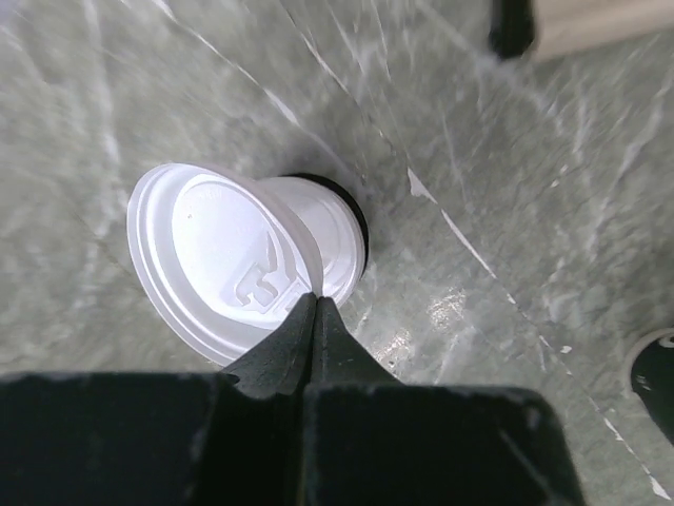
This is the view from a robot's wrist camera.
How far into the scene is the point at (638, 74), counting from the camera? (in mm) It's 254 mm away.
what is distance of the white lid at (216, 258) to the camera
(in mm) 174 mm.
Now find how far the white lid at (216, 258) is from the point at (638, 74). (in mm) It's about 277 mm.
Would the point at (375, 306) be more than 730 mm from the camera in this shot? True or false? false
